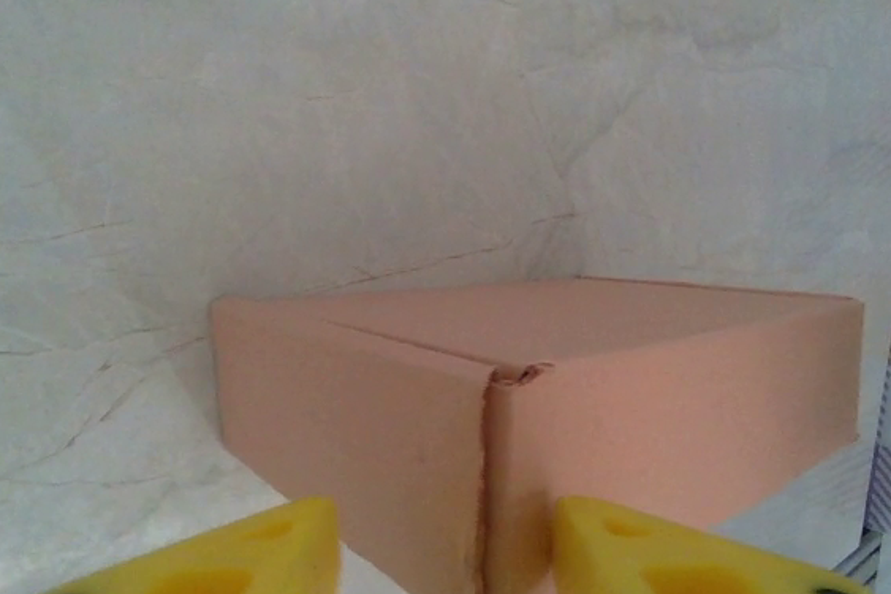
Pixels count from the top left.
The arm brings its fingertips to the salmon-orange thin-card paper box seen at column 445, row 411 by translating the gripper 0.0 in right, 0.7 in up and 0.2 in forward.
